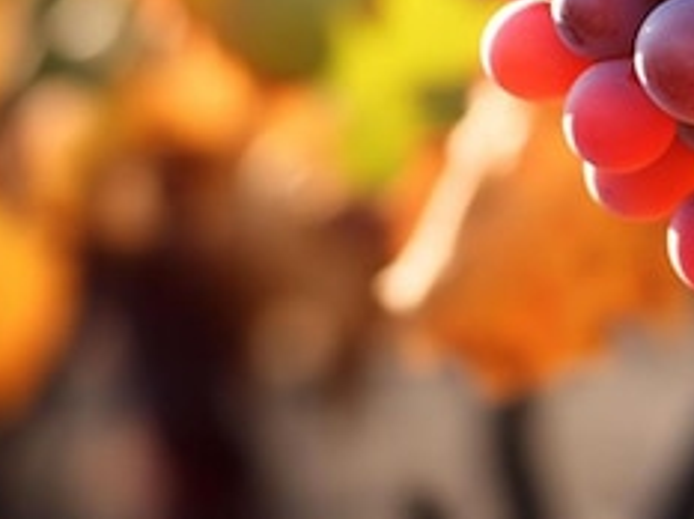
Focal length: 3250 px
- the autumn leaf near column 522, row 255 depth estimate (metres): 0.777
- 3D dist the autumn leaf near column 522, row 255 to the surface at column 612, row 114 (metres): 0.272
- depth at the surface at column 612, row 114 (metres): 0.512
- depth reading for the surface at column 22, row 135 (metres): 1.108
- depth to the surface at column 168, row 174 (metres): 1.113
- camera-to-surface at column 320, row 46 distance (metres): 0.884
- d(the surface at column 168, row 174, the surface at column 320, row 46) (metres): 0.250
